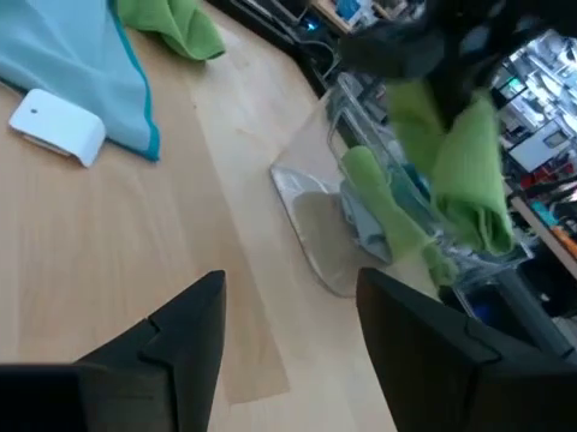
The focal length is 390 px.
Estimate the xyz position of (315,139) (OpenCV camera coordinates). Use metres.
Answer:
(0.023, -0.068, 0.353)

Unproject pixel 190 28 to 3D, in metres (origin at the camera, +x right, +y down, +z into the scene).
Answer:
(-0.101, -0.192, 0.390)

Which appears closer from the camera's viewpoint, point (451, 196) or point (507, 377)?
point (507, 377)

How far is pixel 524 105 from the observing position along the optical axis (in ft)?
12.447

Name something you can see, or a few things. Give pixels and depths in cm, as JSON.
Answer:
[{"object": "smooth white tag", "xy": [57, 126], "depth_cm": 21.0}]

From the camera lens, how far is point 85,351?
15.6cm

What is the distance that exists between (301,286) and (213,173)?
0.365 ft

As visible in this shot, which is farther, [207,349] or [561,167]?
[561,167]

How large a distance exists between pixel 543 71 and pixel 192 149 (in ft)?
14.215

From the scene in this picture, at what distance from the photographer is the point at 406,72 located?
0.220 m

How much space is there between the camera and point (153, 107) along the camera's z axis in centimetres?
30.3

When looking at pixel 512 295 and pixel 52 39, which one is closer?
pixel 52 39

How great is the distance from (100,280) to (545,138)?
14.323ft

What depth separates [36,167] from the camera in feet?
0.629

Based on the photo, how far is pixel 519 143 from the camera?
3867 mm

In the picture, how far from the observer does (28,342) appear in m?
0.142

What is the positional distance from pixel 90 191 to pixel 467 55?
0.808 ft

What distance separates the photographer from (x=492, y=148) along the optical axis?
28.4 centimetres
